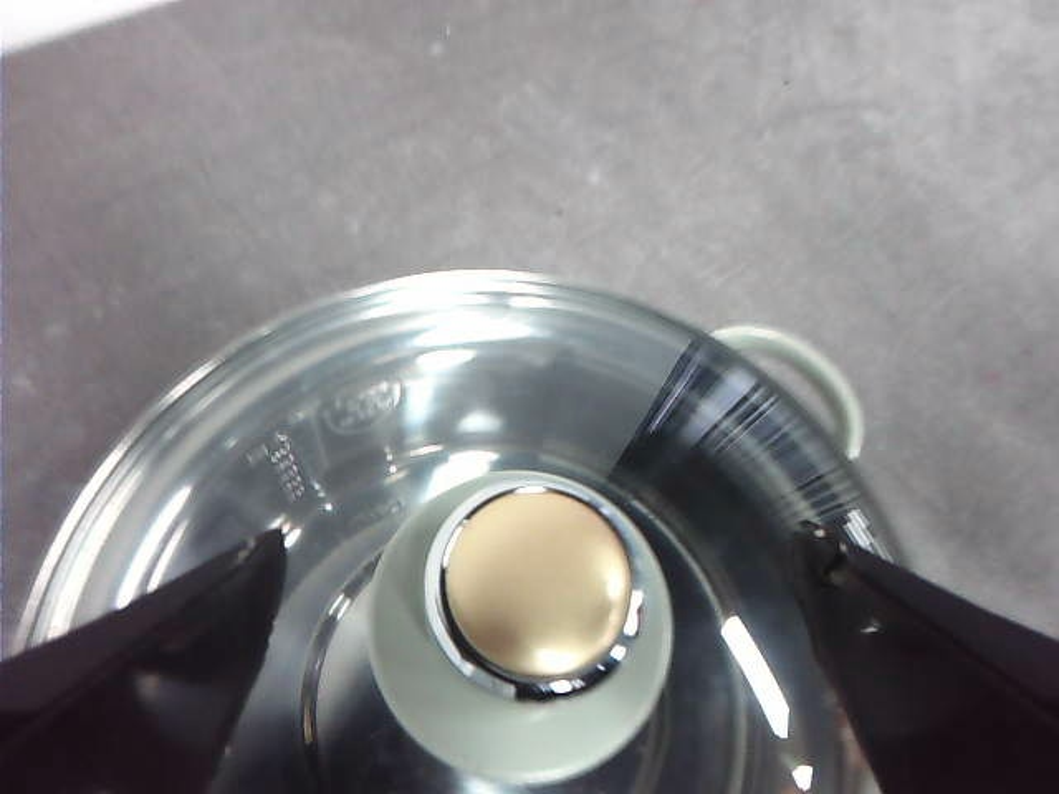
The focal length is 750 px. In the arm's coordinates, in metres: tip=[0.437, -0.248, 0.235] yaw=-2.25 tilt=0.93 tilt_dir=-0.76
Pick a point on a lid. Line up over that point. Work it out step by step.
Lid: pixel (619, 541)
Going straight down, the gripper lands at: (527, 596)
Error right in the picture ≈ 0.020 m
Error up in the picture ≈ 0.014 m
Picture right, in the arm's axes = (cos(yaw), sin(yaw)) = (cos(-2.25), sin(-2.25)) = (-0.628, -0.778)
Picture up, in the arm's axes = (-sin(yaw), cos(yaw)) = (0.778, -0.628)
Move = error right * picture right + error up * picture up = 0.020 * (-0.628, -0.778) + 0.014 * (0.778, -0.628) = (-0.002, -0.024) m
Goal = tip + move = (0.437, -0.248) + (-0.002, -0.024) = (0.435, -0.272) m
Distance to move = sqrt((-0.002)^2 + (-0.024)^2) = 0.024 m
Lined up before moving (within 0.02 m)? 0.024 >= 0.02, so no
